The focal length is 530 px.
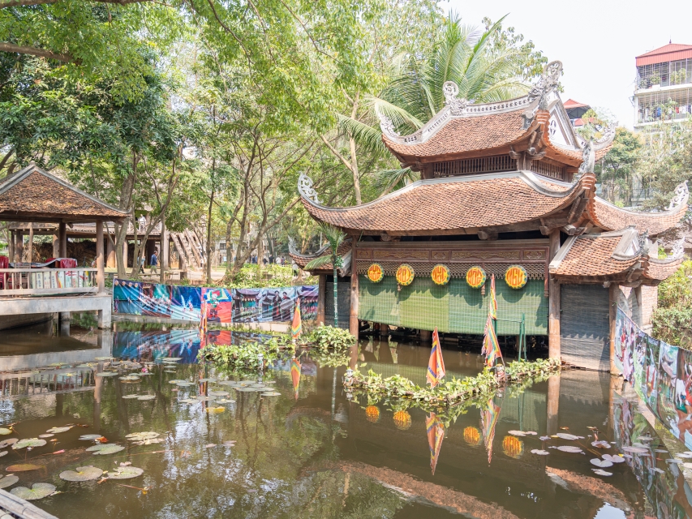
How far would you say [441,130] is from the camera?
18544mm

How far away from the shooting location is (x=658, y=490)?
680 cm

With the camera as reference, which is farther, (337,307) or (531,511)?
(337,307)

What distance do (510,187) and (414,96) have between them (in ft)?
34.6

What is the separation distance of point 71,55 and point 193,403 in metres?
7.52

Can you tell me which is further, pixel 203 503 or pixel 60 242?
pixel 60 242

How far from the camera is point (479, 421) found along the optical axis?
9.65m

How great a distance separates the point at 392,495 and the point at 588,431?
171 inches

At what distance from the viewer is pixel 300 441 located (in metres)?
8.37

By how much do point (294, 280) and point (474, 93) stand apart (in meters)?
16.7

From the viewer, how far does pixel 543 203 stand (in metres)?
14.2

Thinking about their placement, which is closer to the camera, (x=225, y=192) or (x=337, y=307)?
(x=337, y=307)

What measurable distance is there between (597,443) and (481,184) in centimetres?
978

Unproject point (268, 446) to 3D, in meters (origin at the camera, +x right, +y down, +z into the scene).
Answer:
(-1.18, 2.83, 8.08)

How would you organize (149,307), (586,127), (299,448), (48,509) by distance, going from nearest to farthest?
(48,509) → (299,448) → (149,307) → (586,127)

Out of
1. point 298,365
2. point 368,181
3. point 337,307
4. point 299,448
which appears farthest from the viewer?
point 368,181

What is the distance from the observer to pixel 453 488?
680 cm

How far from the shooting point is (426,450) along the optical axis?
8.12 meters

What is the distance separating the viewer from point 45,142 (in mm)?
20139

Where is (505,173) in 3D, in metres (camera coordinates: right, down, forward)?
(4.92, -2.65, 16.57)

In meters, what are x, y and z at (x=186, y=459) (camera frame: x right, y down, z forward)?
(-2.23, 2.79, 7.43)

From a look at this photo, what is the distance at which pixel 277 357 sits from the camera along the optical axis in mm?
15031

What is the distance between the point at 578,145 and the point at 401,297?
821 cm
